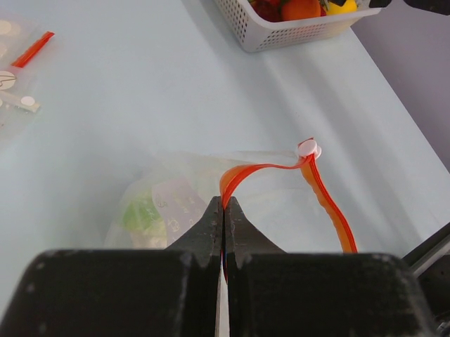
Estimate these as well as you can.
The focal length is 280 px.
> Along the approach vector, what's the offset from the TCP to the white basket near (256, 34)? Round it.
Roughly 41 cm ahead of the tips.
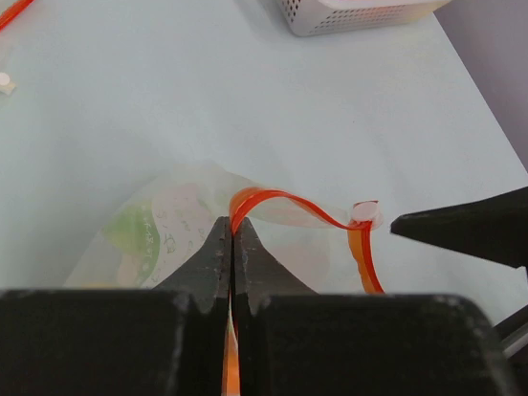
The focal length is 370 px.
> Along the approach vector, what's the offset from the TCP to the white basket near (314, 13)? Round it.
Roughly 40 cm ahead of the tips.
